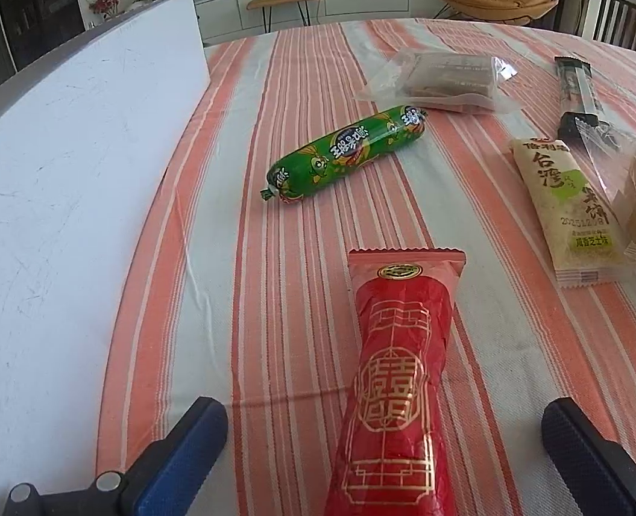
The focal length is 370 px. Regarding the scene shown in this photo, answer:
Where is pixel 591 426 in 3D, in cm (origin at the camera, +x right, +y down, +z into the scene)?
(7.2, 4.4, 7.1)

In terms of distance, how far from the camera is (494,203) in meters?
0.162

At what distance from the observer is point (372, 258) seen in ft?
0.424

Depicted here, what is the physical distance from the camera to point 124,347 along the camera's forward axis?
0.451ft

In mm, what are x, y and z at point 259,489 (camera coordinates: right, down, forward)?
(-21, 69, 96)

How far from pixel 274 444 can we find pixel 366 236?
3.60 inches

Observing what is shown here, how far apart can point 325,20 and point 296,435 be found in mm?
2744

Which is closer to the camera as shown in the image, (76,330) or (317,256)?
(76,330)

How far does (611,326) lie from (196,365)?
161mm

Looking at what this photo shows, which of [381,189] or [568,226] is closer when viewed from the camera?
[568,226]

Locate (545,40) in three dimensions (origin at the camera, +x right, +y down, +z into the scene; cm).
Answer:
(29.6, -31.9, 38.0)

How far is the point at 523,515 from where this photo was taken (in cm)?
7.6

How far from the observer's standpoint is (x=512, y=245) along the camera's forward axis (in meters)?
0.143

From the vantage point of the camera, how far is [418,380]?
0.081 meters

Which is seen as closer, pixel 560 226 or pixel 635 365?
pixel 635 365

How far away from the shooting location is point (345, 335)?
0.127m

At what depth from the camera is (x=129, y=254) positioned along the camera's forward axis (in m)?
0.168

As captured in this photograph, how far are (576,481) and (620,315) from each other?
81 millimetres

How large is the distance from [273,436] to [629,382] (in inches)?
5.03

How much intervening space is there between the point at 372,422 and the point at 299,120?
209mm

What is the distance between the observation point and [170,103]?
22.8cm

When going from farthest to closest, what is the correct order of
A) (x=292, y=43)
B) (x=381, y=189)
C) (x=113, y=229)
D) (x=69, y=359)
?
1. (x=292, y=43)
2. (x=381, y=189)
3. (x=113, y=229)
4. (x=69, y=359)

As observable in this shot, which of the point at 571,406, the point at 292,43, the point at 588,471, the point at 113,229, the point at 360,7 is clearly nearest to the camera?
the point at 588,471
